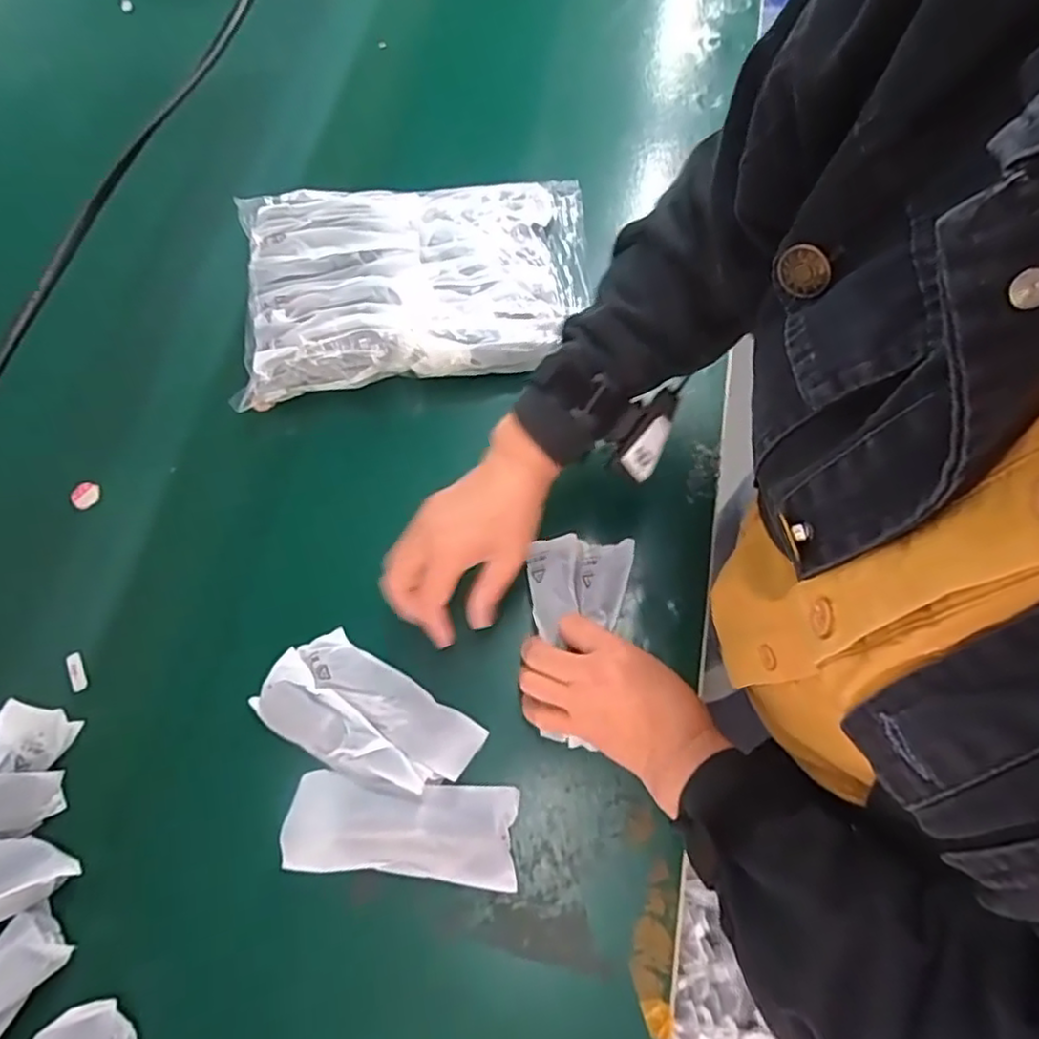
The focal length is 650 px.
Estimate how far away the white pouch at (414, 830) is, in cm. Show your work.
Endpoints: (284, 820), (510, 841)
True size ≈ 15.5 cm
Size in pixels = √((510 - 284)² + (841 - 820)²) = 227 px
Distance = focal length · true size / size in pixels = 650 · 15.5 / 227 = 44.4 cm
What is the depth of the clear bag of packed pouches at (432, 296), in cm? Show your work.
Endpoints: (247, 301), (587, 289)
True size ≈ 31.5 cm
Size in pixels = √((587 - 247)² + (301 - 289)²) = 340 px
Distance = focal length · true size / size in pixels = 650 · 31.5 / 340 = 60.2 cm
